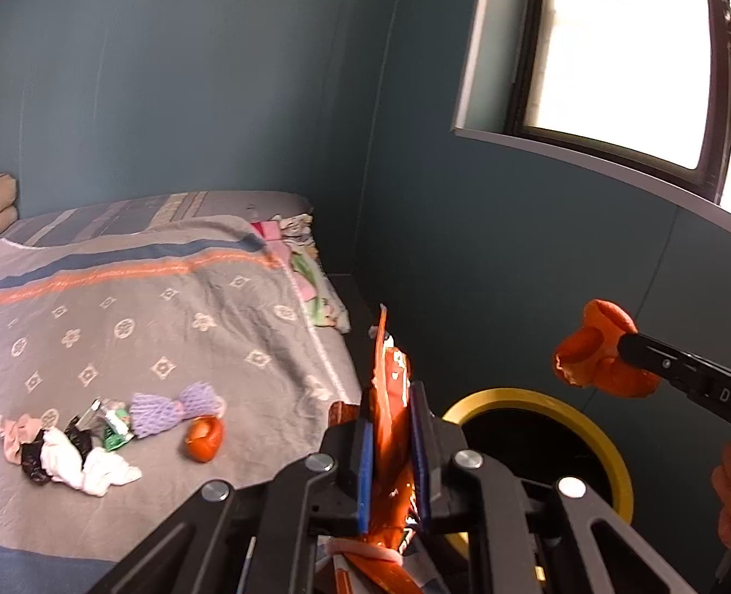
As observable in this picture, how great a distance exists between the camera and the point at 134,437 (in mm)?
336

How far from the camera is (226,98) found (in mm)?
1289

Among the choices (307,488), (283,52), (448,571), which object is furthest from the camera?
(283,52)

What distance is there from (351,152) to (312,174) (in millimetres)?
220

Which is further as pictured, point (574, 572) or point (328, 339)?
point (328, 339)

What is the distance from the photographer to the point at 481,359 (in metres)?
0.76

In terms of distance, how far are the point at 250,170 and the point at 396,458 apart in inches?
65.57

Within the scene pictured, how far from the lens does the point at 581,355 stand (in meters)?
0.17

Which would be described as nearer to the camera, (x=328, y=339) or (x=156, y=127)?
(x=328, y=339)

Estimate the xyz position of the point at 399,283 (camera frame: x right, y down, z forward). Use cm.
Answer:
(12.7, -5.2, 125.0)

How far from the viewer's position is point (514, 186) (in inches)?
24.88

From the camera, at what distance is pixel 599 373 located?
0.17 meters

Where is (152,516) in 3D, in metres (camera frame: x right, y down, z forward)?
(-0.240, 0.234, 0.253)

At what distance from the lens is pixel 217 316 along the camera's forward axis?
1.865 feet

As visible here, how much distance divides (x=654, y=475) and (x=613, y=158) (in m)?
0.61

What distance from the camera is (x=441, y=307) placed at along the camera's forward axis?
94.7cm

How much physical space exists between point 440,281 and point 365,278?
73.7cm

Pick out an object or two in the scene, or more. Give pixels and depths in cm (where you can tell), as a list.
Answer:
- purple foam net (176,410)
- green wrapper (116,424): 32.0 cm
- orange snack bag (389,380): 10.9 cm
